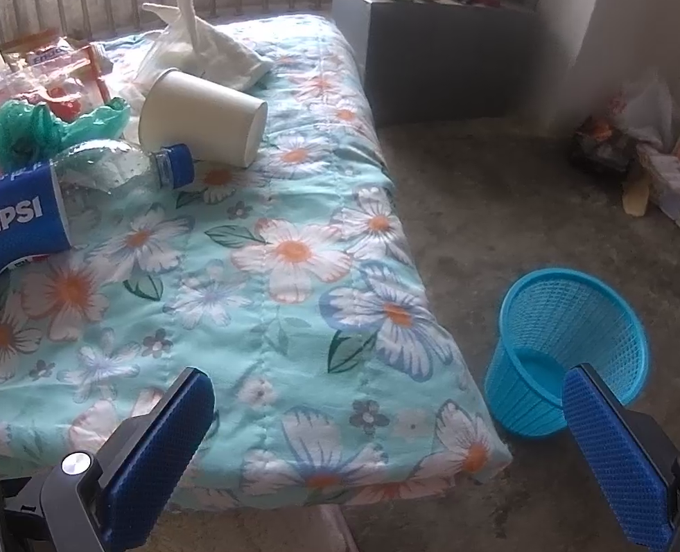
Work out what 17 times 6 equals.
17 times 6 equals 102.

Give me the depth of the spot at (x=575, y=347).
About 67.9 cm

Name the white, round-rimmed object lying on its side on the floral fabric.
It is a disposable cup.

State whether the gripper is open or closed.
Wide open

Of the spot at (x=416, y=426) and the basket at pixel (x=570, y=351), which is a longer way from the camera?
The basket at pixel (x=570, y=351)

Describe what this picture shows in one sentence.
A gripper with blue pads is in front of a bed with a floral cover, which has a plastic bottle, a paper cup and plastic bags or wrappers on it, while a blue basket stands on the floor beside it.

